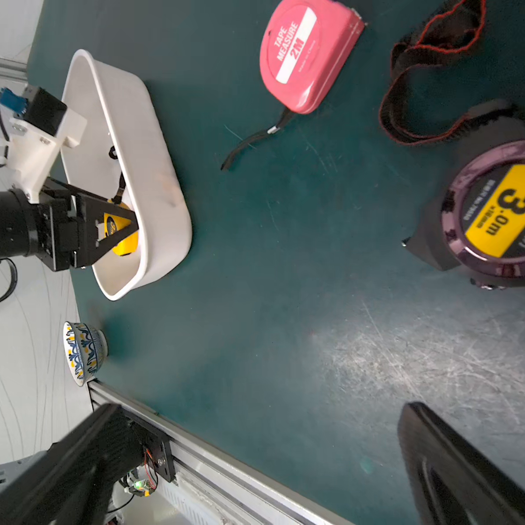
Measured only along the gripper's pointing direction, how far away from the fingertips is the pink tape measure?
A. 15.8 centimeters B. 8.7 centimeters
A. 15.8 centimeters
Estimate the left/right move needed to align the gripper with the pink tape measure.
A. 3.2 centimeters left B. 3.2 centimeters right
B. 3.2 centimeters right
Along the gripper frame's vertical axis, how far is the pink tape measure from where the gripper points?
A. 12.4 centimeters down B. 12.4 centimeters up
B. 12.4 centimeters up
